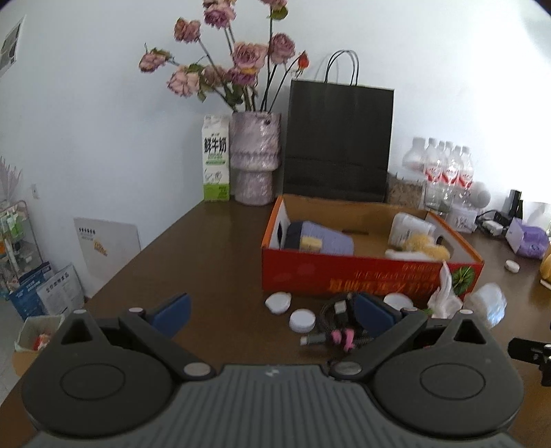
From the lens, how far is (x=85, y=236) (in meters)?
0.987

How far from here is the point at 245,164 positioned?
0.618m

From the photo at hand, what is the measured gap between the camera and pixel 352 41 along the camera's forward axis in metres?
0.541

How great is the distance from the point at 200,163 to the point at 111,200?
44.8 cm

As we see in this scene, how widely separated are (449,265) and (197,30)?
2.171 ft

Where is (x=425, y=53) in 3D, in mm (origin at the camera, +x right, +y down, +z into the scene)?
(439, -510, 508)

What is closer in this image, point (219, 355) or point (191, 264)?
point (219, 355)

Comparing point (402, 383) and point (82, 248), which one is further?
point (82, 248)

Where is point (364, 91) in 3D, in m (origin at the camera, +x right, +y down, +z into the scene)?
(0.216, -0.327, 0.515)

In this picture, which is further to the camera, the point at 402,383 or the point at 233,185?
the point at 233,185

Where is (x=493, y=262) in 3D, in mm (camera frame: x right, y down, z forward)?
(494, 71, 415)

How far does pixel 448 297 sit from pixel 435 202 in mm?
414

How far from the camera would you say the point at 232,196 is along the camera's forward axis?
725mm

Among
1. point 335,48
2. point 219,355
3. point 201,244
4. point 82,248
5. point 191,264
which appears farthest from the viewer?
point 82,248

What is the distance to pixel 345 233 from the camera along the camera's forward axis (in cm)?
52.3

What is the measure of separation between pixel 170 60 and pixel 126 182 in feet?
1.663

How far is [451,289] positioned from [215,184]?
23.59 inches

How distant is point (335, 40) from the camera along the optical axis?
550 mm

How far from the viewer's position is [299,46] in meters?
0.575

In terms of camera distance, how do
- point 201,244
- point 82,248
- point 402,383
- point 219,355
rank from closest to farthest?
point 402,383
point 219,355
point 201,244
point 82,248

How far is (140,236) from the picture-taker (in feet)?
3.038

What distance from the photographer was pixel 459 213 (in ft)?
1.810

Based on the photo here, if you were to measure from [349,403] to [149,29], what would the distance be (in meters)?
1.004
